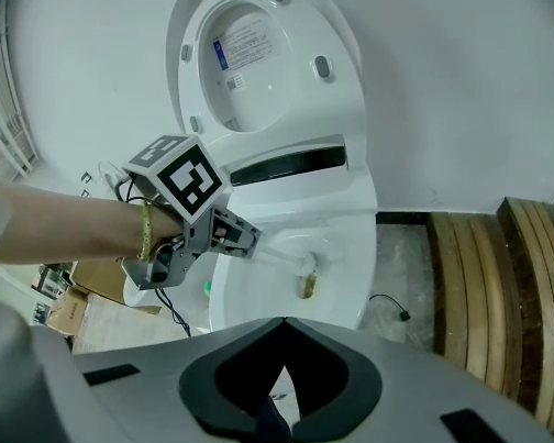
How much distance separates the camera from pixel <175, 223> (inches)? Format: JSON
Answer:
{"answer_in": 7}
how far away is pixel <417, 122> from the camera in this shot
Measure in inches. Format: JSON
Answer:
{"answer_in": 14}
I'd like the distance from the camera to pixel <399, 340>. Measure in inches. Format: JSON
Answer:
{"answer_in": 16}
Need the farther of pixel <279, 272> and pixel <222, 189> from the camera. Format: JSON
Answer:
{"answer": "pixel <279, 272>"}
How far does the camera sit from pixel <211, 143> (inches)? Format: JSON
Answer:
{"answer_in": 14}
